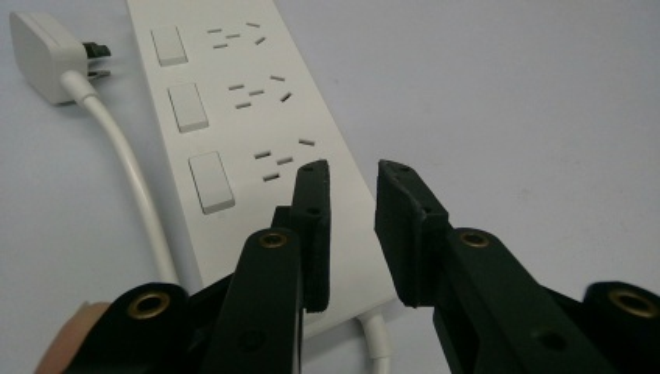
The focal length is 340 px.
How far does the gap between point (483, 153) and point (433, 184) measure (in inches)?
1.83

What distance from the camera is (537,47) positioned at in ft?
0.922

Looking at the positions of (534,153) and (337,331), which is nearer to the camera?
(337,331)

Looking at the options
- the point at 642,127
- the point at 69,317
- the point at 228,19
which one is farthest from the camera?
the point at 642,127

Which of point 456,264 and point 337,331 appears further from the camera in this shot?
point 337,331

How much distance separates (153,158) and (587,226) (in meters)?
0.259

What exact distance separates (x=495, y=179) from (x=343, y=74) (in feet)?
0.396

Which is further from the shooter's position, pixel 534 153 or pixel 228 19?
pixel 534 153

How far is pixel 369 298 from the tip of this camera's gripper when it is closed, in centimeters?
5.4

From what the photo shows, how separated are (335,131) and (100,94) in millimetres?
137

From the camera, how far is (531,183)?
0.708 ft

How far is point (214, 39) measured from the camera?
19.2 centimetres

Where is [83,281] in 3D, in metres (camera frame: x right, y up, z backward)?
(-0.109, -0.042, -0.148)

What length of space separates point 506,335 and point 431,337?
4.90 inches

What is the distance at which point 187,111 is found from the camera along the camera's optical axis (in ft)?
0.545

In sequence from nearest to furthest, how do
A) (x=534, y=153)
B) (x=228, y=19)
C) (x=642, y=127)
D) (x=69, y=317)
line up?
(x=69, y=317) → (x=228, y=19) → (x=534, y=153) → (x=642, y=127)

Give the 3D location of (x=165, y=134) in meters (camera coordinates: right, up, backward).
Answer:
(-0.078, 0.025, -0.160)

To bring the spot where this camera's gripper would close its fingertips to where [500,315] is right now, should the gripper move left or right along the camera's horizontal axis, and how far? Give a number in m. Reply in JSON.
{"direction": "right", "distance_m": 0.018}

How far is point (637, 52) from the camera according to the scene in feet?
0.999

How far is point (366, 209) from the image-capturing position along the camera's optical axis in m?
0.160

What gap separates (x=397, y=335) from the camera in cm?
16.1

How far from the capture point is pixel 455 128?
0.738ft

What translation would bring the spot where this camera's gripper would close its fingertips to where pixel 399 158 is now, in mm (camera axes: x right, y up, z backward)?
(32, 20, -95)

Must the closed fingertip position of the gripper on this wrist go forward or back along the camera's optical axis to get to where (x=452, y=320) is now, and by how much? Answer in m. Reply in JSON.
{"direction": "back", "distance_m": 0.038}

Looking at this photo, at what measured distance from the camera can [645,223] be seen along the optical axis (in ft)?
0.715

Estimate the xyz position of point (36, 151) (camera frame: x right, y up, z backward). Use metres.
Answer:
(-0.149, 0.018, -0.170)

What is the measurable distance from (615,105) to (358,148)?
222 mm
